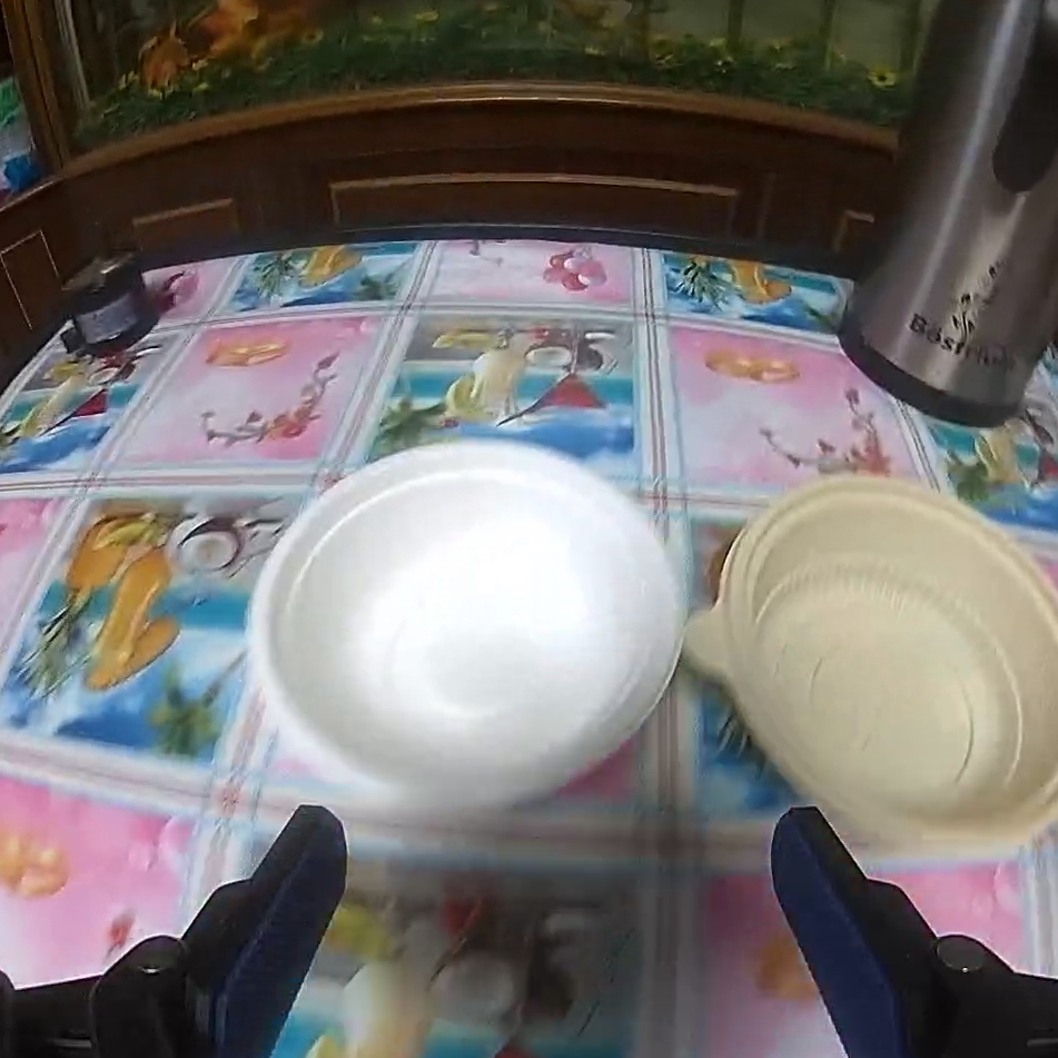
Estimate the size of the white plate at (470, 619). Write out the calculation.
True size ≈ 12.8 cm
Edges: (277, 721), (655, 532)
Apparent size = √((655 - 277)² + (721 - 532)²) = 423 px
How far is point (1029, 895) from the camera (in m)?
0.193
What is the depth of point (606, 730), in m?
0.179
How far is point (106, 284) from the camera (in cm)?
32.2
